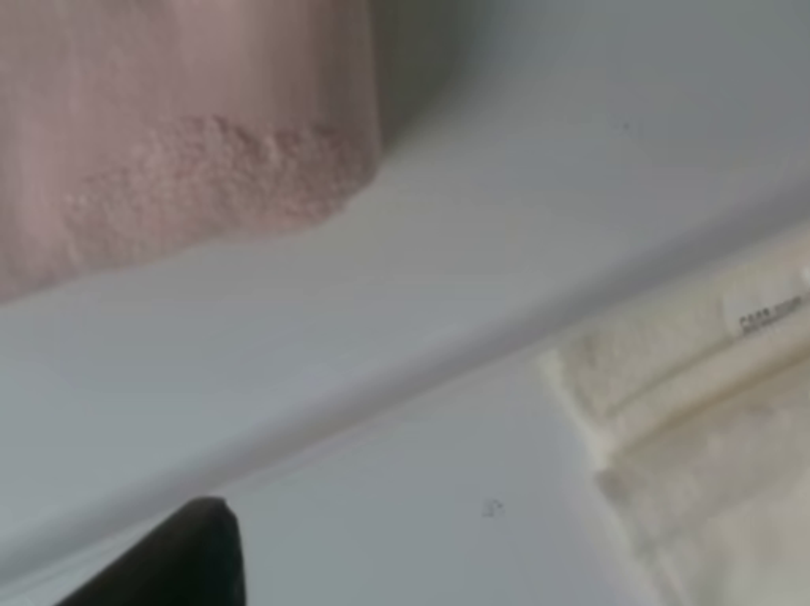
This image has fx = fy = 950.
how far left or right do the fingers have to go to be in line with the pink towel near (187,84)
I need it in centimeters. 5 cm left
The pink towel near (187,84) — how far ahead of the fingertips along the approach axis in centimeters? 5 cm
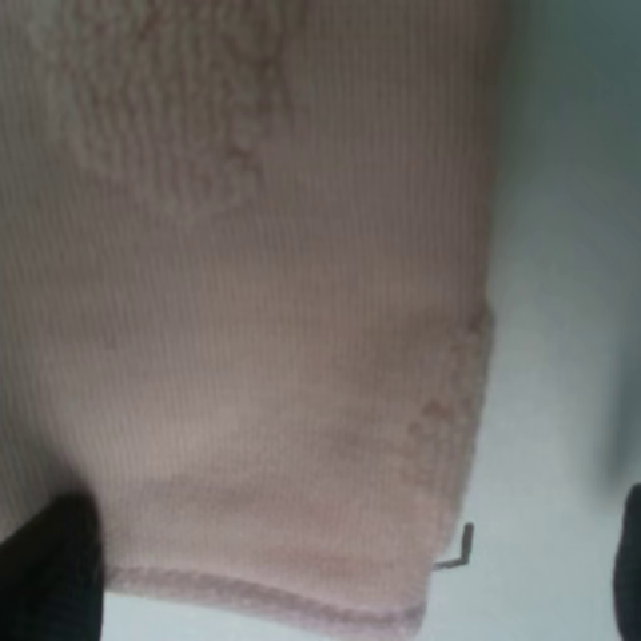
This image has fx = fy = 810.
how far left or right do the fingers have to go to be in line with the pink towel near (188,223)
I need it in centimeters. 2 cm left
